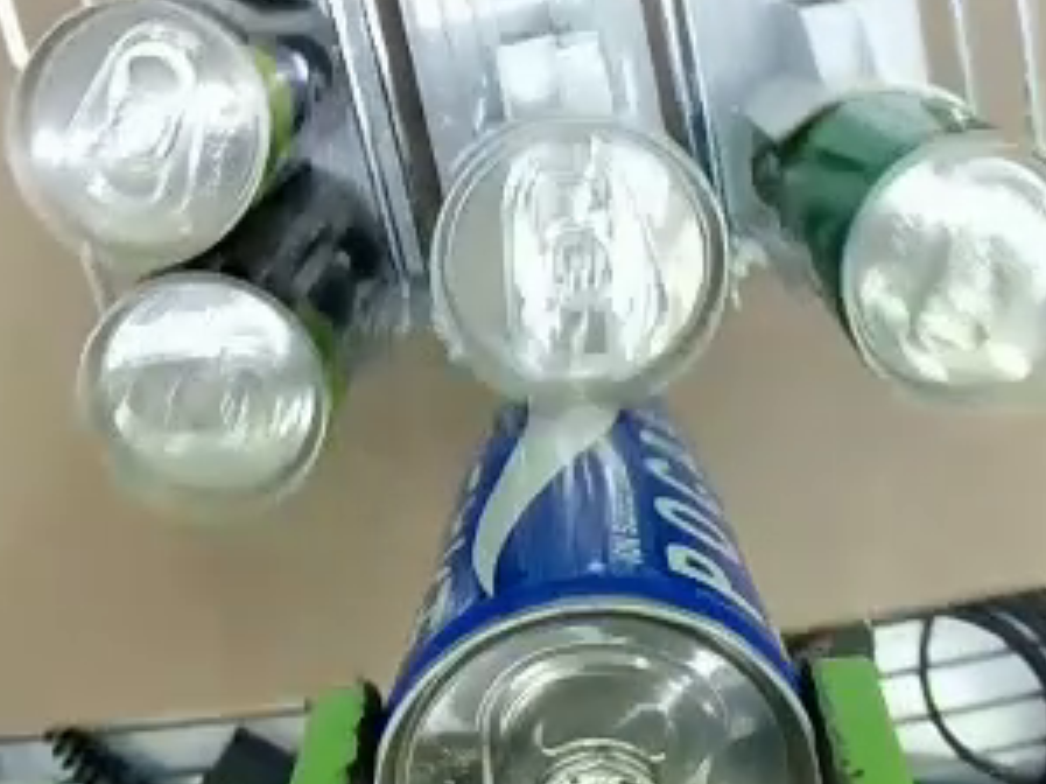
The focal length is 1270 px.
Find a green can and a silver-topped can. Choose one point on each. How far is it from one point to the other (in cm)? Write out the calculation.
Green can: pixel (963, 253), depth ≈ 21.7 cm
Silver-topped can: pixel (578, 260), depth ≈ 21.3 cm
Offset across the image ≈ 7.0 cm
Depth offset = 21.7 − 21.3 = 0.4 cm
Total distance = √(offset across the image² + depth offset²) = √(7.0² + 0.4²) = 7.0 cm
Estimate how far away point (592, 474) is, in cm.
17.6
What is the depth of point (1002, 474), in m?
0.386
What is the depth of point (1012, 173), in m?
0.213
